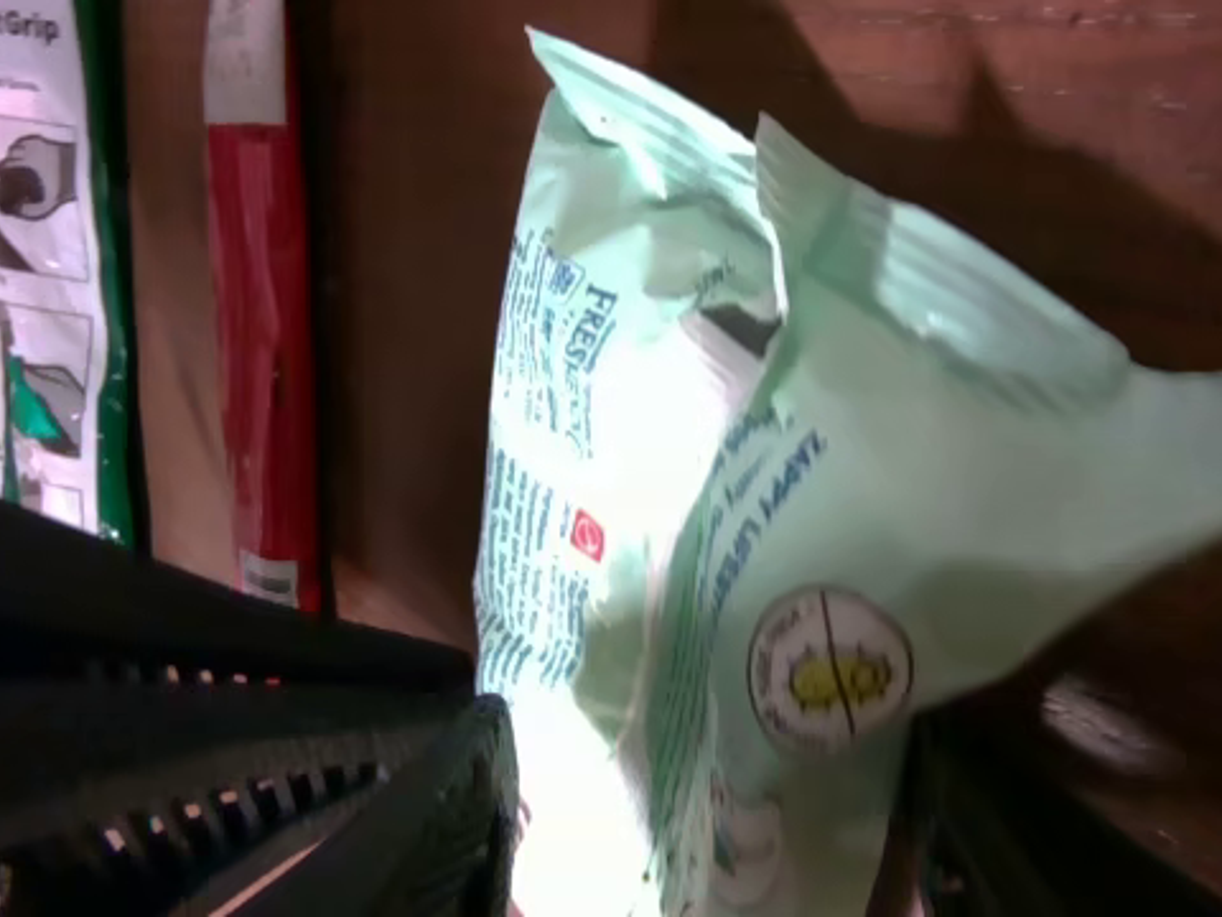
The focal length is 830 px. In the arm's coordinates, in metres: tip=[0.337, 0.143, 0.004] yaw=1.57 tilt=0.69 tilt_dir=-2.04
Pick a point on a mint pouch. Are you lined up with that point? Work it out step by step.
Mint pouch: pixel (16, 59)
Going straight down, the gripper lands at: (688, 757)
Gap right in the image ≈ -0.206 m
Gap up in the image ≈ 0.116 m
Image right, in the arm's axes = (cos(yaw), sin(yaw)) = (cos(1.57), sin(1.57)) = (0.001, 1.000)
Image up, in the arm's axes = (-sin(yaw), cos(yaw)) = (-1.000, 0.001)
Move = gap right × image right + gap up × image up = -0.206 × (0.001, 1.000) + 0.116 × (-1.000, 0.001) = (-0.116, -0.206) m
New position = tip + move = (0.337, 0.143) + (-0.116, -0.206) = (0.221, -0.063) m
Distance to move = √((-0.116)² + (-0.206)²) = 0.236 m
Lined up (within 0.02 m)? 0.236 ≥ 0.02, so no
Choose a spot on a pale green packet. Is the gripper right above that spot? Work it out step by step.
Pale green packet: pixel (971, 469)
Going straight down, the gripper lands at: (688, 757)
Gap right in the image ≈ 0.031 m
Gap up in the image ≈ 0.037 m
Image right, in the arm's axes = (cos(yaw), sin(yaw)) = (cos(1.57), sin(1.57)) = (0.001, 1.000)
Image up, in the arm's axes = (-sin(yaw), cos(yaw)) = (-1.000, 0.001)
Move = gap right × image right + gap up × image up = 0.031 × (0.001, 1.000) + 0.037 × (-1.000, 0.001) = (-0.037, 0.031) m
New position = tip + move = (0.337, 0.143) + (-0.037, 0.031) = (0.300, 0.174) m
Distance to move = √((-0.037)² + 0.031²) = 0.048 m
Lined up (within 0.02 m)? 0.048 ≥ 0.02, so no
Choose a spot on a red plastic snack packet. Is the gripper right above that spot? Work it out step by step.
Red plastic snack packet: pixel (253, 141)
Going straight down, the gripper lands at: (688, 757)
Gap right in the image ≈ -0.102 m
Gap up in the image ≈ 0.083 m
Image right, in the arm's axes = (cos(yaw), sin(yaw)) = (cos(1.57), sin(1.57)) = (0.001, 1.000)
Image up, in the arm's axes = (-sin(yaw), cos(yaw)) = (-1.000, 0.001)
Move = gap right × image right + gap up × image up = -0.102 × (0.001, 1.000) + 0.083 × (-1.000, 0.001) = (-0.083, -0.102) m
New position = tip + move = (0.337, 0.143) + (-0.083, -0.102) = (0.254, 0.041) m
Distance to move = √((-0.083)² + (-0.102)²) = 0.132 m
Lined up (within 0.02 m)? 0.132 ≥ 0.02, so no
